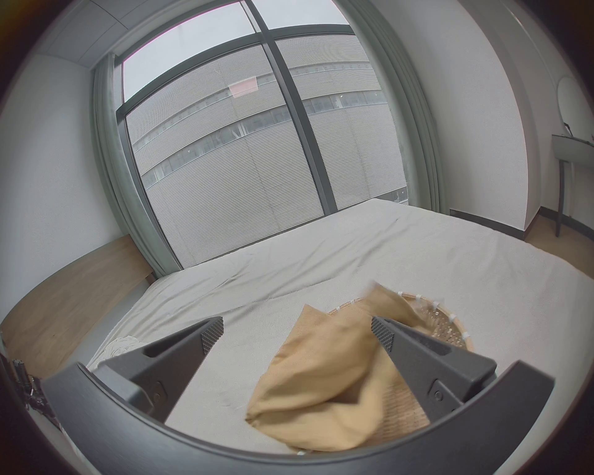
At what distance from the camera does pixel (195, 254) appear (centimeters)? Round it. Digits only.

123

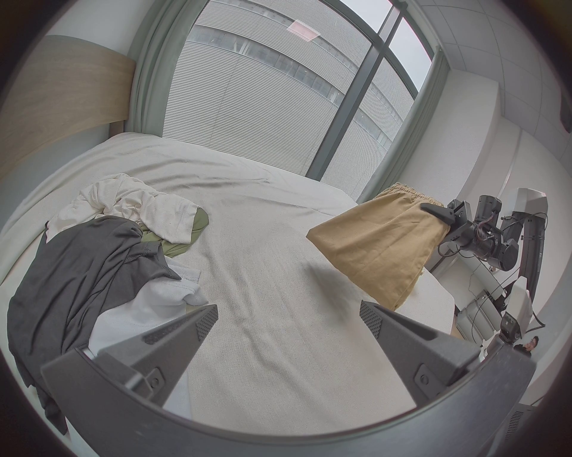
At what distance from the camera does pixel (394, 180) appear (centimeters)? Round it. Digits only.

165

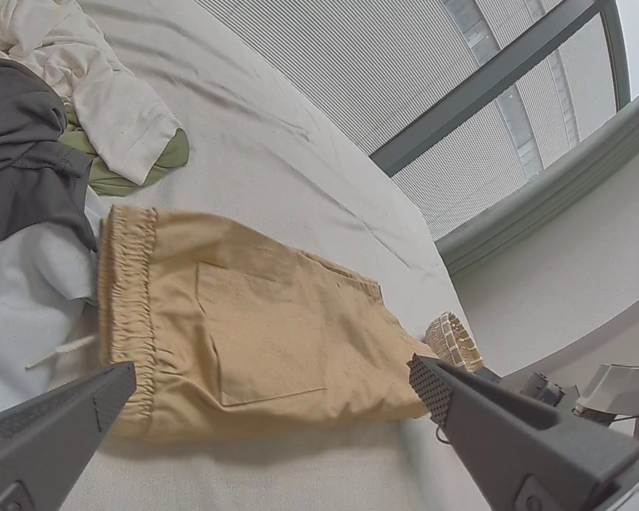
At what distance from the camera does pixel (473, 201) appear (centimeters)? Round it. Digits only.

171

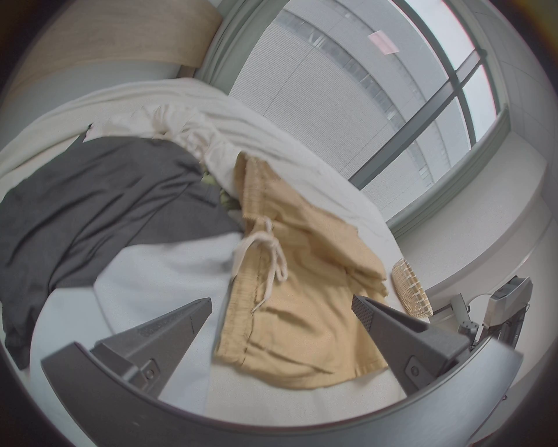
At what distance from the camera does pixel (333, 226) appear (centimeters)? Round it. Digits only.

43

